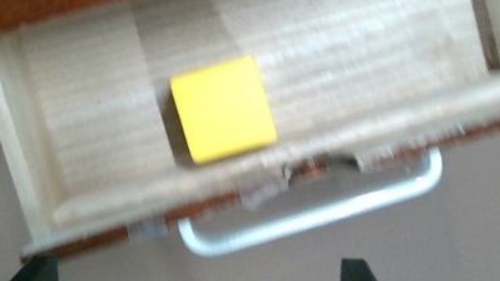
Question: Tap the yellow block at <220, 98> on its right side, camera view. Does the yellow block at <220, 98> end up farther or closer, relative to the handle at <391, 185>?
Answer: farther

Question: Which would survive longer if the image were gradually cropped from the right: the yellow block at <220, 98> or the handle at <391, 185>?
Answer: the yellow block

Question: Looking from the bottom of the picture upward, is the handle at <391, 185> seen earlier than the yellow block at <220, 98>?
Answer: yes

